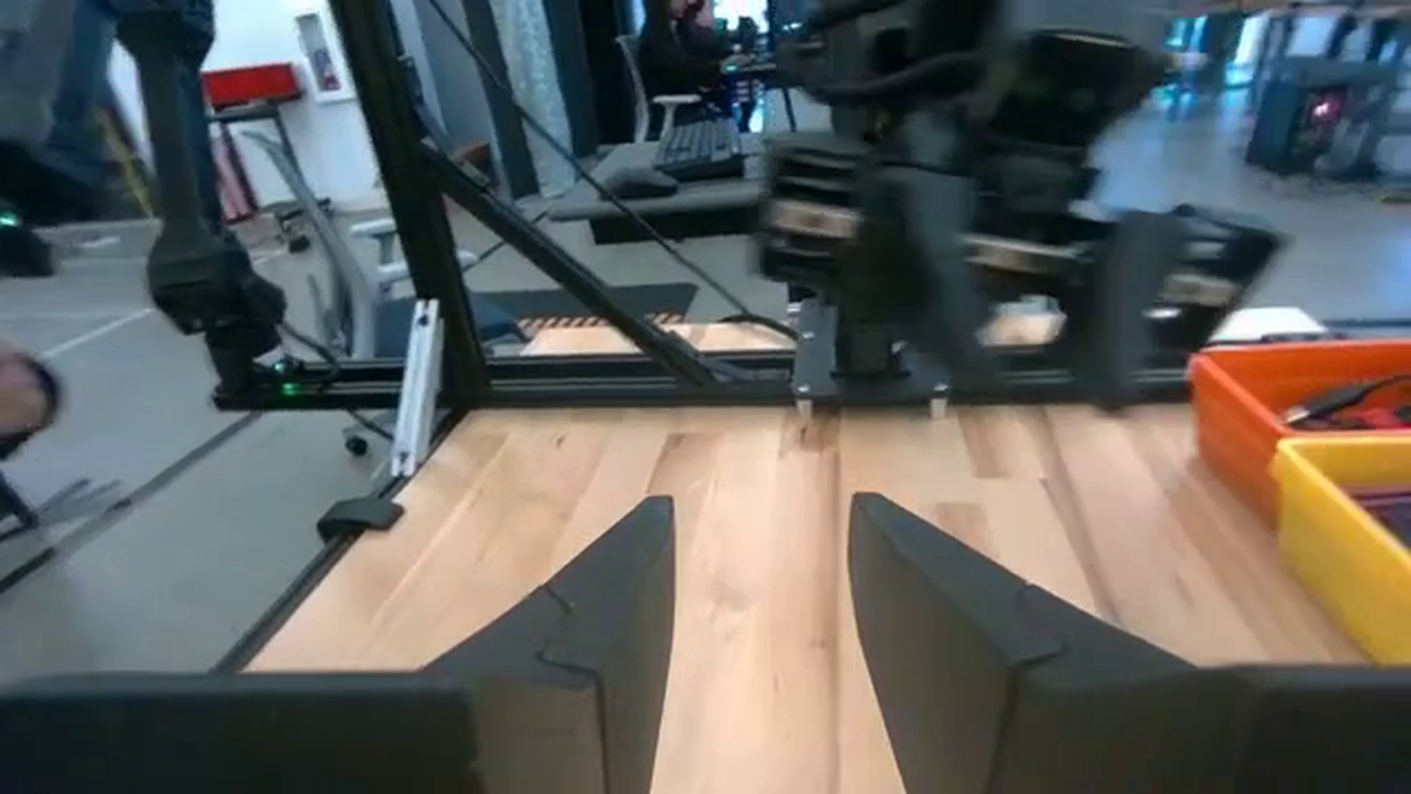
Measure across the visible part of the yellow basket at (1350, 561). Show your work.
Real size ≈ 9.3 cm
Opposite edges: (1341, 440), (1341, 623)
Size in the image = 623 − 440 = 183 px
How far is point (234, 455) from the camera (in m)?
2.367
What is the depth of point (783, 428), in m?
0.576
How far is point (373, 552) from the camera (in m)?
0.487
